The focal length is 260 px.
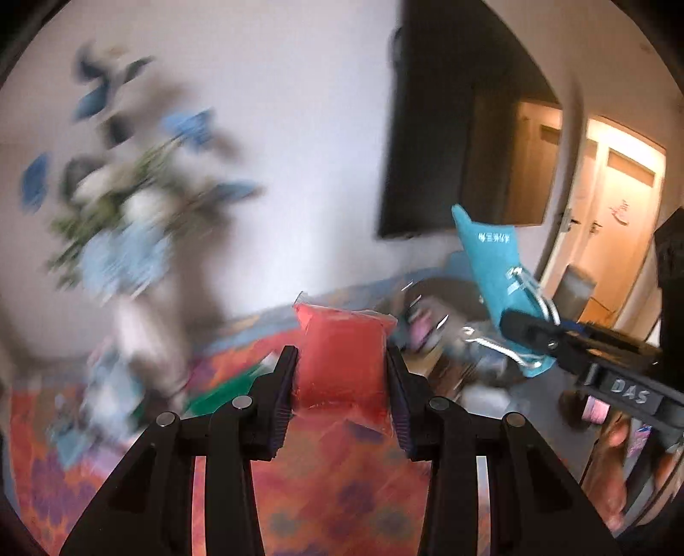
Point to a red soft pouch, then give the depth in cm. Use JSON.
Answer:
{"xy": [342, 355], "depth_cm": 10.0}

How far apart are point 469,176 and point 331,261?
0.322 m

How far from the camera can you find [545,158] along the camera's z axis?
0.631m

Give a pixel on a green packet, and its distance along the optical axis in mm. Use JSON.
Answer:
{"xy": [222, 391], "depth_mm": 284}

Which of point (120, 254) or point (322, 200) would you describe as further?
point (322, 200)

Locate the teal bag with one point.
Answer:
(491, 265)

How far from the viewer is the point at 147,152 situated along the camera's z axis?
217 millimetres

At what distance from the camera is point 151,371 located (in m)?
0.227

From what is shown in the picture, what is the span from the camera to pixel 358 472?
231mm

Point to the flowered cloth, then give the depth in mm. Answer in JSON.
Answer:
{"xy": [325, 504], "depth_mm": 196}

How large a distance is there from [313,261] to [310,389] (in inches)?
14.79

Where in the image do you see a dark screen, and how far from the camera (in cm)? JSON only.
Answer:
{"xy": [453, 141], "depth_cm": 37.5}

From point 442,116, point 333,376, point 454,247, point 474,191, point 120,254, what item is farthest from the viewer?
point 454,247

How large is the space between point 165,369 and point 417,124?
0.465 m

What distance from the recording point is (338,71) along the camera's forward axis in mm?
298

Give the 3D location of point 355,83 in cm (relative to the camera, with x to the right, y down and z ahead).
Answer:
(2.6, -31.6, 32.0)

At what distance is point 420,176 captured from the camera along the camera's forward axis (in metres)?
0.375

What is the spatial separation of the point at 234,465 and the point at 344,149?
0.419 m

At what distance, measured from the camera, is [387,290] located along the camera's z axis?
0.553 metres

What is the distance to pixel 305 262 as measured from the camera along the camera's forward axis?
0.445 metres

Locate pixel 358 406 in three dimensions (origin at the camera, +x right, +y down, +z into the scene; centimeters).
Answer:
(0.7, 4.4, 8.9)

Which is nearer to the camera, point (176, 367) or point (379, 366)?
point (379, 366)
